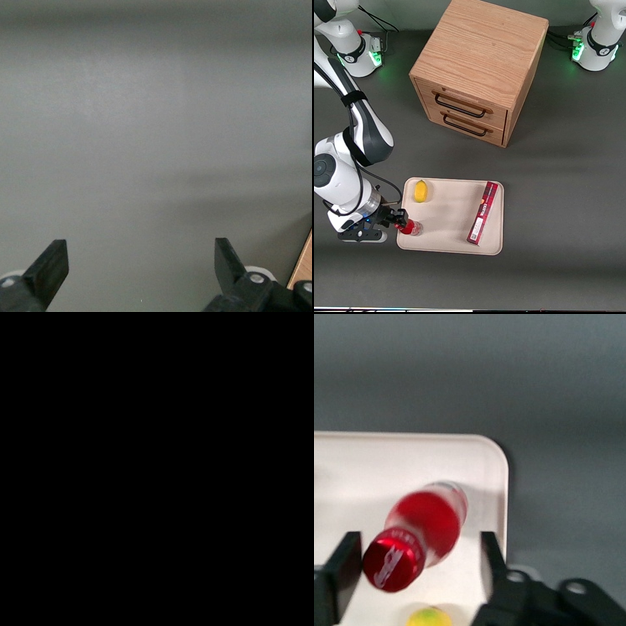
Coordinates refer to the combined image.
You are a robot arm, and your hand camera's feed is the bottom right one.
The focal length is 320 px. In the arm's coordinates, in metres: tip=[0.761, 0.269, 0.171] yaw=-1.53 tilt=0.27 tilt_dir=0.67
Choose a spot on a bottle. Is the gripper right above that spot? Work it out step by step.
Bottle: pixel (426, 526)
Spot straight below the gripper: (416, 546)
Offset right in the picture ≈ 0.000 m
Offset up in the picture ≈ 0.005 m
Picture right, in the arm's axes = (cos(yaw), sin(yaw)) = (cos(-1.53), sin(-1.53)) = (0.041, -0.999)
Picture up, in the arm's axes = (-sin(yaw), cos(yaw)) = (0.999, 0.041)
Move = offset right × picture right + offset up × picture up = 0.000 × (0.041, -0.999) + 0.005 × (0.999, 0.041) = (0.005, 0.000) m
Goal = tip + move = (0.761, 0.269) + (0.005, 0.000) = (0.766, 0.269) m
Distance to move = √(0.005² + 0.000²) = 0.005 m
Lined up (within 0.02 m)? 0.005 < 0.02, so yes
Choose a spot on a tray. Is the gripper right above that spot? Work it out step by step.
Tray: pixel (332, 477)
Spot straight below the gripper: (416, 546)
Offset right in the picture ≈ -0.136 m
Offset up in the picture ≈ 0.027 m
Picture right, in the arm's axes = (cos(yaw), sin(yaw)) = (cos(-1.53), sin(-1.53)) = (0.041, -0.999)
Picture up, in the arm's axes = (-sin(yaw), cos(yaw)) = (0.999, 0.041)
Move = offset right × picture right + offset up × picture up = -0.136 × (0.041, -0.999) + 0.027 × (0.999, 0.041) = (0.021, 0.137) m
Goal = tip + move = (0.761, 0.269) + (0.021, 0.137) = (0.782, 0.406) m
Distance to move = √(0.021² + 0.137²) = 0.139 m
Lined up (within 0.02 m)? 0.139 ≥ 0.02, so no
